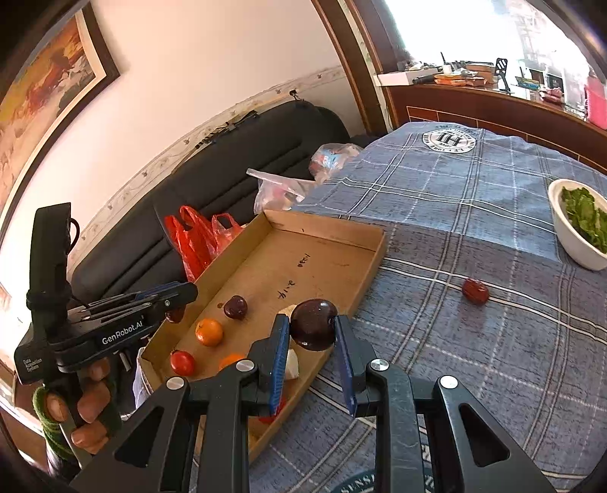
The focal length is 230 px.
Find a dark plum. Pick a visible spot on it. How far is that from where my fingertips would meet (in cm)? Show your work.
Where the fingertips would meet: at (311, 325), depth ≈ 12.9 cm
Dark plum: at (314, 324), depth ≈ 11.6 cm
Forward = object depth - fingertip depth = 11.6 - 12.9 = -1.3 cm
Right of the fingertips ≈ 0.1 cm
Down from the fingertips ≈ -0.4 cm
Distance = sqrt(forward^2 + right^2 + down^2) = sqrt((-1.3)^2 + 0.1^2 + (-0.4)^2) = 1.4 cm
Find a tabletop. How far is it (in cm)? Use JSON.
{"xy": [492, 360], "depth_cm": 14.3}
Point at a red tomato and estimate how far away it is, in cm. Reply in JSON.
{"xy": [182, 362], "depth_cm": 22.5}
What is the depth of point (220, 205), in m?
1.01
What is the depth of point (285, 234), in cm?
36.1
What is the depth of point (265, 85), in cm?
105.2
